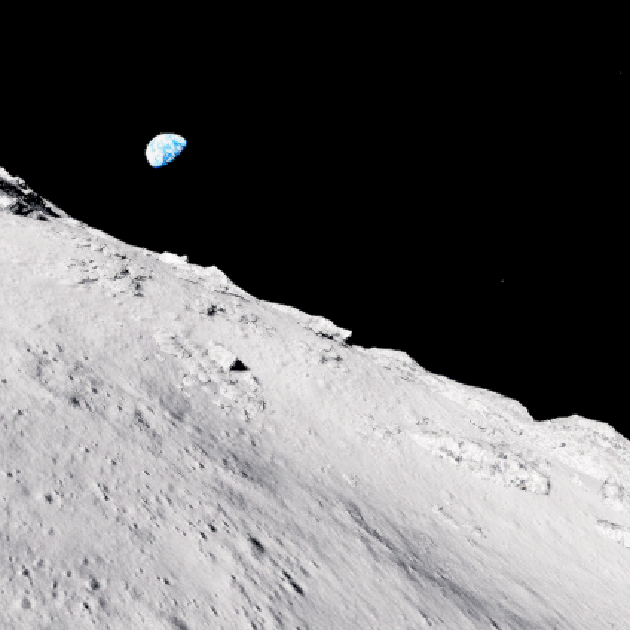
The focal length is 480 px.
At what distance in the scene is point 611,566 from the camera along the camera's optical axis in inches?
1377

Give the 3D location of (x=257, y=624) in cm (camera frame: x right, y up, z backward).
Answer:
(-164, -898, -1493)

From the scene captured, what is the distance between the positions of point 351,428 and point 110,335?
64.8 ft

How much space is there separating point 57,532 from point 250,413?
63.9 ft

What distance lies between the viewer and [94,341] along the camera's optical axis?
107 ft

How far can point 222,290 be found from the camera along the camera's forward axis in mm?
53783

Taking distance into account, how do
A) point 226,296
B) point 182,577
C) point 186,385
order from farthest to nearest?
point 226,296 > point 186,385 > point 182,577

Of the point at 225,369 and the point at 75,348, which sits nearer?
the point at 75,348

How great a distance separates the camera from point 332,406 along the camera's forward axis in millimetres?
41557

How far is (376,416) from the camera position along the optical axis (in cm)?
4333

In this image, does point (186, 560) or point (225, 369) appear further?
point (225, 369)

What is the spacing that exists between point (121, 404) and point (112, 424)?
2.80 meters

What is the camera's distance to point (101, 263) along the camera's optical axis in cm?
4607

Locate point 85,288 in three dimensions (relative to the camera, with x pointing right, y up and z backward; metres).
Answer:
(-18.48, 2.20, -39.02)

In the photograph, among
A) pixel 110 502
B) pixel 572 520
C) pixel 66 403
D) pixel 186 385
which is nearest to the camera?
pixel 110 502

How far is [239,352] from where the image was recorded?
41.9 meters

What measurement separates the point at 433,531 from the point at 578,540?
47.1 feet

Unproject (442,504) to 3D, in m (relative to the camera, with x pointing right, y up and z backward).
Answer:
(9.12, -13.40, -35.13)

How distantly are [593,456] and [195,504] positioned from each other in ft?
154

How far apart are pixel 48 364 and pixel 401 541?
21.4 meters

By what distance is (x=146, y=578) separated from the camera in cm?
1469

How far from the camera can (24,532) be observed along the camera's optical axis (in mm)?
14202

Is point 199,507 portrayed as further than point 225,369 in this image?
No
